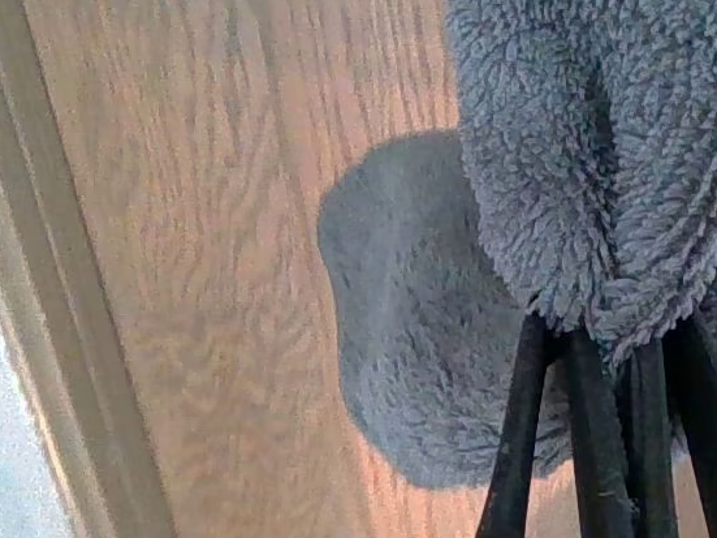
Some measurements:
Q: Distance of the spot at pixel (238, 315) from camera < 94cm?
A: Yes.
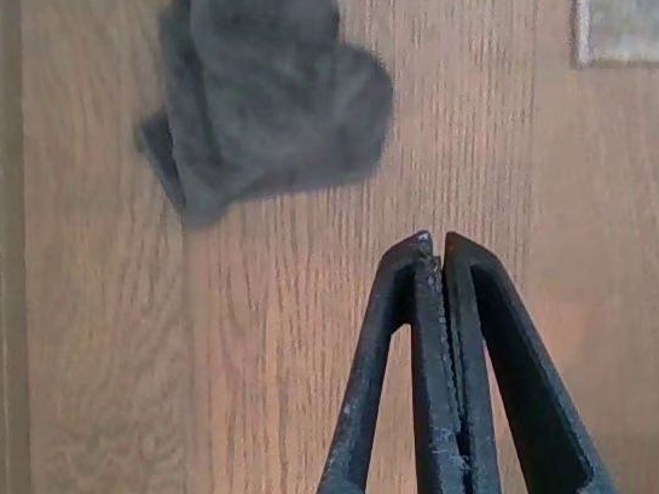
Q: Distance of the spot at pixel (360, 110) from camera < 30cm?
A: No.
